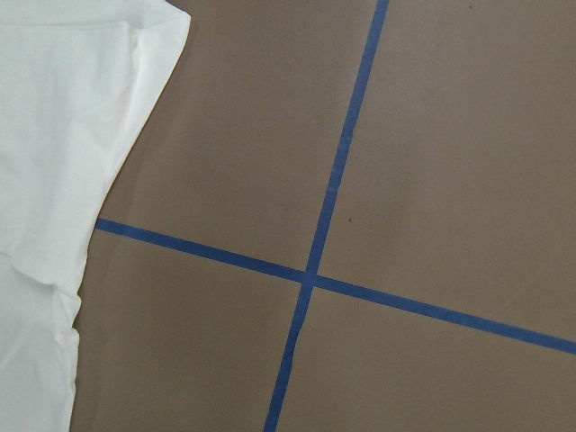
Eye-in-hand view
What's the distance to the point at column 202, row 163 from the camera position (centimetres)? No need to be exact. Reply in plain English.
The point at column 202, row 163 appears at a camera distance of 36 centimetres.
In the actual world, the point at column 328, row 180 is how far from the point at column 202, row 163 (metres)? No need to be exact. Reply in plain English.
The estimated distance from the point at column 202, row 163 to the point at column 328, row 180 is 0.11 metres.
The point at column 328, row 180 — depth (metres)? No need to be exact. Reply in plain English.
The distance between the lens and the point at column 328, row 180 is 0.35 metres.
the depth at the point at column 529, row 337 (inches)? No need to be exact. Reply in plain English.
The depth of the point at column 529, row 337 is 13 inches.
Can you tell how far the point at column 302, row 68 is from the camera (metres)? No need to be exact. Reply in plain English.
The point at column 302, row 68 lies at roughly 0.36 metres from the camera.
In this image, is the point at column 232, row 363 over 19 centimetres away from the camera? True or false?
true
